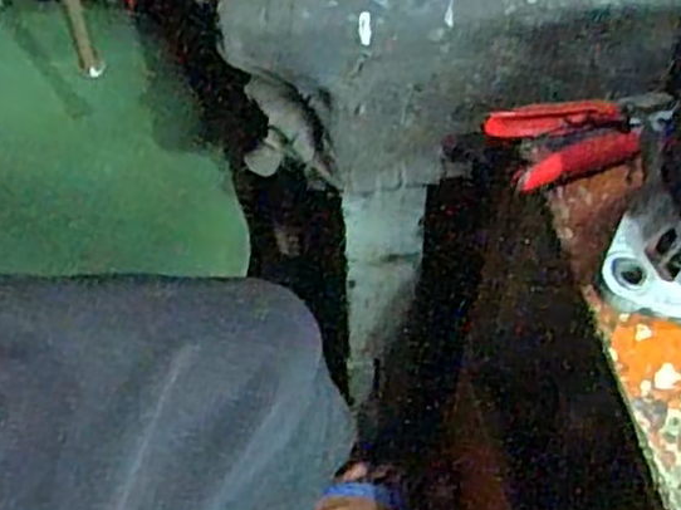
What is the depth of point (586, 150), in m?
0.532
